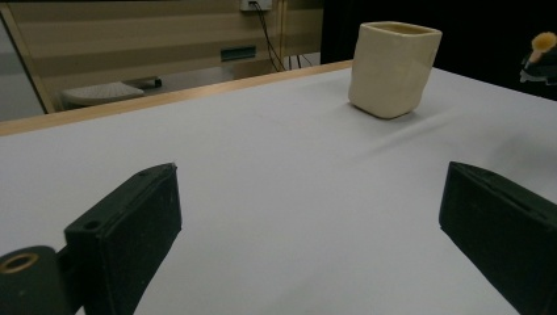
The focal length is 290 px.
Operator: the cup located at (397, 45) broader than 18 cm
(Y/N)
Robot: N
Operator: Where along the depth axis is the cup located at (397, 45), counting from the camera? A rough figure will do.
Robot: 0.32 m
